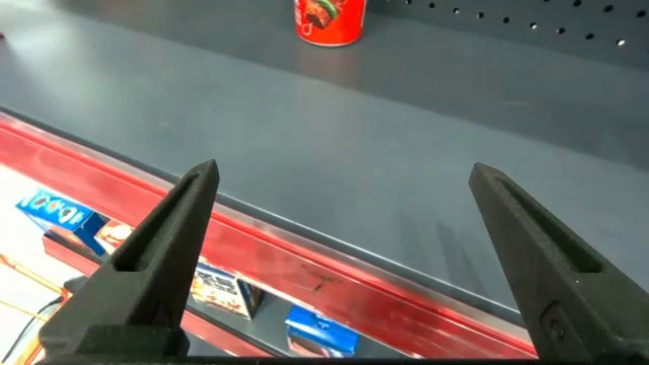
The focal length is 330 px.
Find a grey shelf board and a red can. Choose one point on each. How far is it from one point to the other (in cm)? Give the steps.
Grey shelf board: at (348, 131), depth ≈ 22.3 cm
Red can: at (328, 18), depth ≈ 28.1 cm
Offset across the image ≈ 10.6 cm
Depth offset = 28.1 - 22.3 = 5.8 cm
Straight-line distance = √(offset across the image² + depth offset²) = √(10.6² + 5.8²) = 12.1 cm
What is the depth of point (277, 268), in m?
0.18
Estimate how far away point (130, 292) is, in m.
0.07
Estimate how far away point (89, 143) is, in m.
0.21
